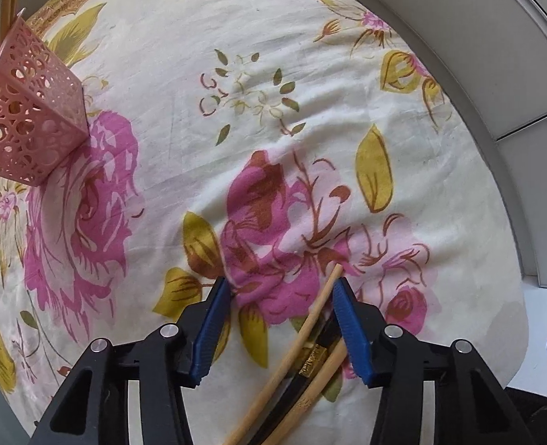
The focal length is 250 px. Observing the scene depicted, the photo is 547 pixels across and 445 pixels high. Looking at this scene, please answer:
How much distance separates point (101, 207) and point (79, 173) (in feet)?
0.12

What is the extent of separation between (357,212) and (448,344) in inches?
4.38

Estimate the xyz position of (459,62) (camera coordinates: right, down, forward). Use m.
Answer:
(0.412, -0.362, 0.348)

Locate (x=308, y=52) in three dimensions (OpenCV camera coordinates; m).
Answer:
(0.022, -0.113, 0.136)

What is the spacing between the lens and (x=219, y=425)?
114 millimetres

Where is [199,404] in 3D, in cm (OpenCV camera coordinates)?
(-4.6, 10.9, 11.5)

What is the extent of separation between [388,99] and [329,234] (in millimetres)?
96

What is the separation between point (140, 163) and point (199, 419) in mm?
162

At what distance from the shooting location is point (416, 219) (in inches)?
4.98

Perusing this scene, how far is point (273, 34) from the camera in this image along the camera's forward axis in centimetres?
13.8

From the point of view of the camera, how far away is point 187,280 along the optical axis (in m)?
0.12

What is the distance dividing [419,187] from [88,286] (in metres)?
0.21

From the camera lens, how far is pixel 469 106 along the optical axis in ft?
1.34

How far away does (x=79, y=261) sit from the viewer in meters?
0.12

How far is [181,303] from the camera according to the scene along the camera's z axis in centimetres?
12.2

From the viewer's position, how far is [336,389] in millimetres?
117

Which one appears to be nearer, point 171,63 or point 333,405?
point 333,405

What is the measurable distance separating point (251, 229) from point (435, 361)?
0.10m

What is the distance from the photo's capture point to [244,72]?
13.4 centimetres
